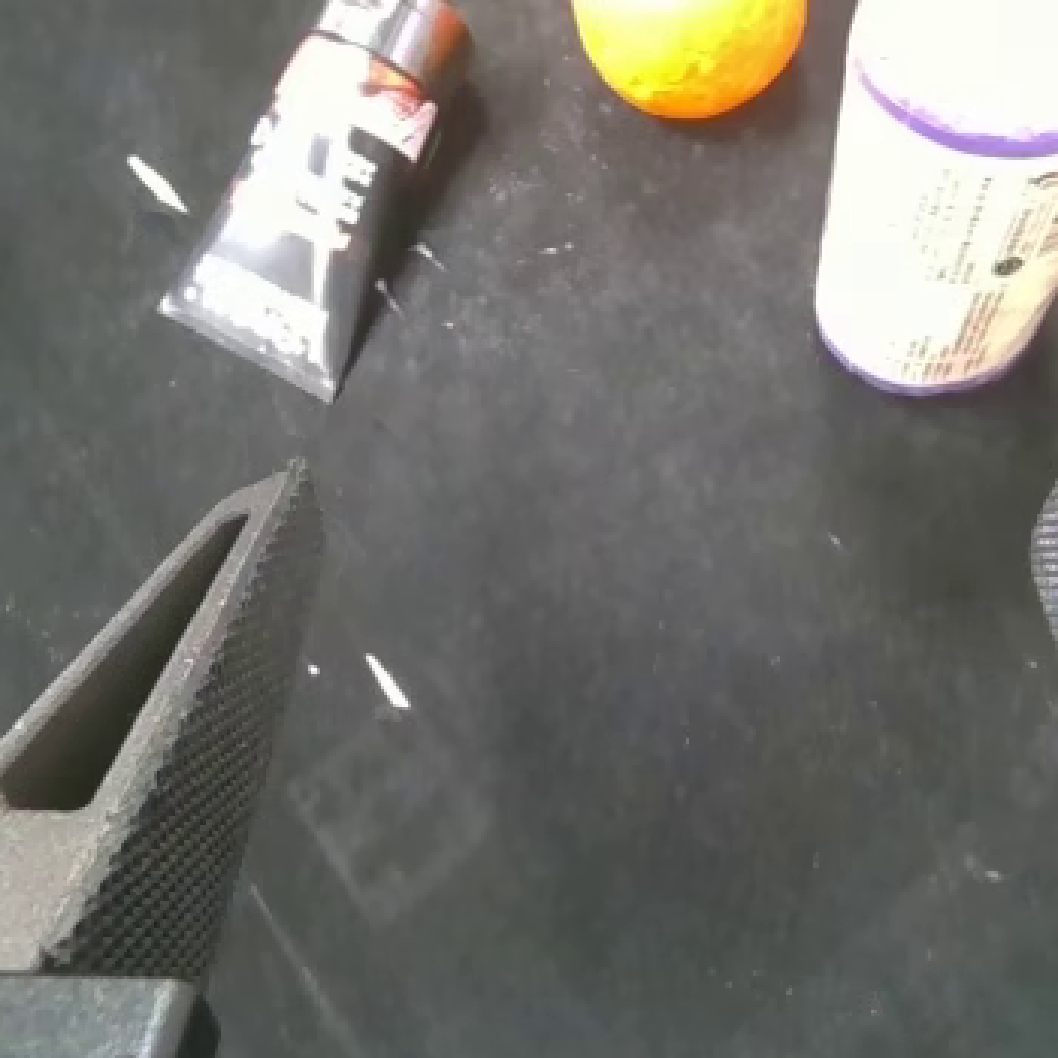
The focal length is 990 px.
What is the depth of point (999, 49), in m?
0.18
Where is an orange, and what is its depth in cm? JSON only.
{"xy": [687, 55], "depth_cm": 28.4}
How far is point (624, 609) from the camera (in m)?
0.28
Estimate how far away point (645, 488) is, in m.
0.29
